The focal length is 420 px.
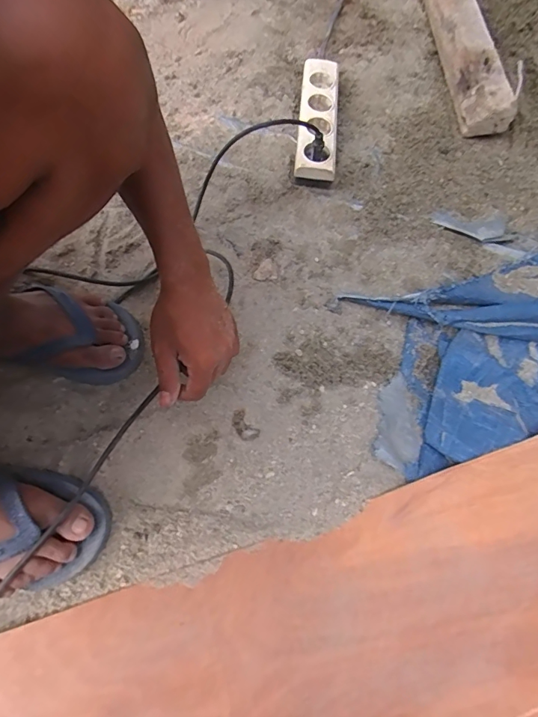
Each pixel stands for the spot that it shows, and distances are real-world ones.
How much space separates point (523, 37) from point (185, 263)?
28.37 inches

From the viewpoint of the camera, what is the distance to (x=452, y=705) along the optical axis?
41.4 centimetres

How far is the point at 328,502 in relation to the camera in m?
0.469

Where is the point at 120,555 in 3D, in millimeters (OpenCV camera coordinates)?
(-154, 201, 471)

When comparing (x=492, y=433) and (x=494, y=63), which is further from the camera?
(x=494, y=63)

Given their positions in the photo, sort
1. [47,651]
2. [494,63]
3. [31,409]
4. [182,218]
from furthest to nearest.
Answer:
[494,63] → [31,409] → [47,651] → [182,218]

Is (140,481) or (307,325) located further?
(307,325)

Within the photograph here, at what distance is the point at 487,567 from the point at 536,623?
0.187 ft

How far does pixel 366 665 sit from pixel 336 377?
284mm

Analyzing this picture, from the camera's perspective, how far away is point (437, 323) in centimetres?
55.0

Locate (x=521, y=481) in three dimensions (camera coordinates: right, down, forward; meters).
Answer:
(0.275, 0.131, 0.468)

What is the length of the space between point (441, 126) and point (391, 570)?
622 millimetres

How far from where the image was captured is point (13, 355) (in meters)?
0.501

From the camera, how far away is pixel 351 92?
2.143 feet

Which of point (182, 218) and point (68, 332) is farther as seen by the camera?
point (68, 332)

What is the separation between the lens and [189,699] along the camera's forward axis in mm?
430

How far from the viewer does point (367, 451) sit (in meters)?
0.489

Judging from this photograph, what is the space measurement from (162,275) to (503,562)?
442mm

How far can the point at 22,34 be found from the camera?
0.192 meters

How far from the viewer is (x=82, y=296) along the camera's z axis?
1.775 ft

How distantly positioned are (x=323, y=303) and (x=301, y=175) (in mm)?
197

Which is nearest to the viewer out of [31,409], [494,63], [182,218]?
[182,218]

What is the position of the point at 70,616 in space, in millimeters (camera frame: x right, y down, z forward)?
(-196, 251, 457)
